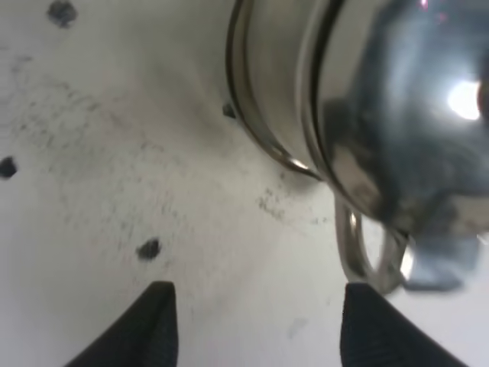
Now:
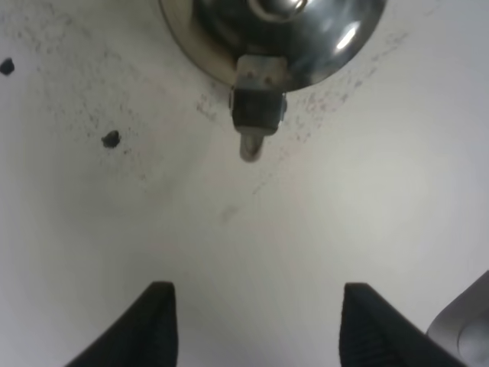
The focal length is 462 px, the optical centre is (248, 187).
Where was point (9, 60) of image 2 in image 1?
[9, 159]
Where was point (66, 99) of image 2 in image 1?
[88, 204]
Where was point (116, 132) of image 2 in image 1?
[156, 240]
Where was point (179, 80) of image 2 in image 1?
[239, 173]
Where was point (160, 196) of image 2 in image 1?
[211, 313]
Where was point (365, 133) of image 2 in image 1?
hidden
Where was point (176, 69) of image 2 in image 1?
[235, 159]
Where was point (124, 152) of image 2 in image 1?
[166, 264]
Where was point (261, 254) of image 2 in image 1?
out of view
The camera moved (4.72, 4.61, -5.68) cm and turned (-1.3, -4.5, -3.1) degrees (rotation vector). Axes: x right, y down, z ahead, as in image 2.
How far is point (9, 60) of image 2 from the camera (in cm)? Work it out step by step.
Same point in image 1: (9, 159)
Lens distortion: small
Corrected for the turn = (9, 159) rotated by (1.3, 4.5, 3.1) degrees = (55, 138)
Disparity in y = 138 − 60 = 78 px
Pixels from centre = 138 − 187 = -49 px
Depth = (focal length × move down − pixels from centre × move ahead) ÷ disparity = (462 × 4.61 − (-49) × (-5.68)) ÷ 78 = (2129.82 − 278.32) ÷ 78 = 1851.5 ÷ 78 = 23.7 cm
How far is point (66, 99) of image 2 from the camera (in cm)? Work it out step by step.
Same point in image 1: (88, 204)
Lens distortion: small
Corrected for the turn = (88, 204) rotated by (1.3, 4.5, 3.1) degrees = (127, 186)
Disparity in y = 186 − 99 = 87 px
Pixels from centre = 186 − 187 = -1 px
Depth = (focal length × move down − pixels from centre × move ahead) ÷ disparity = (462 × 4.61 − (-1) × (-5.68)) ÷ 87 = (2129.82 − 5.68) ÷ 87 = 2124.14 ÷ 87 = 24.4 cm
